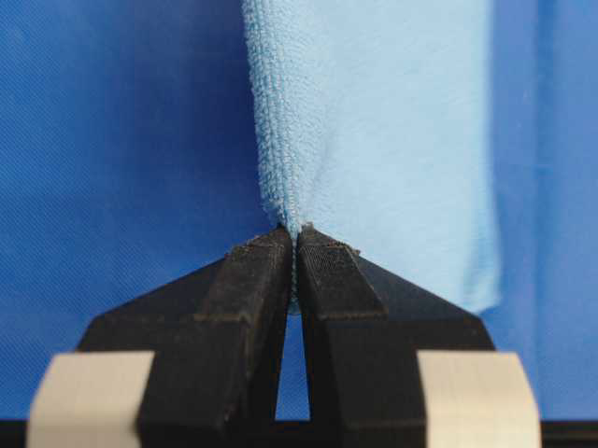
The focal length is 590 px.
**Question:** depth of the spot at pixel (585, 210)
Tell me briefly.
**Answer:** 257 millimetres or so.

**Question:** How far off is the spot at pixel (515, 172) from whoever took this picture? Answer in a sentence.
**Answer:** The spot at pixel (515, 172) sits about 258 millimetres away.

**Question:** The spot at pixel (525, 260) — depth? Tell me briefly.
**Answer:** Roughly 256 millimetres.

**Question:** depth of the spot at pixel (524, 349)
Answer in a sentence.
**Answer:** I'd estimate 252 millimetres.

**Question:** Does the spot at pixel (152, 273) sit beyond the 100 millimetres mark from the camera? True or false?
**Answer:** True

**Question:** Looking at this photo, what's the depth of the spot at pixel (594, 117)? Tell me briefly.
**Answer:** 261 millimetres.

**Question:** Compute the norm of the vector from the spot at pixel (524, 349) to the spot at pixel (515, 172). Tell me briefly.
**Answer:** Just about 76 millimetres.

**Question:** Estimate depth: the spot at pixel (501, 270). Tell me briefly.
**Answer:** 254 millimetres or so.

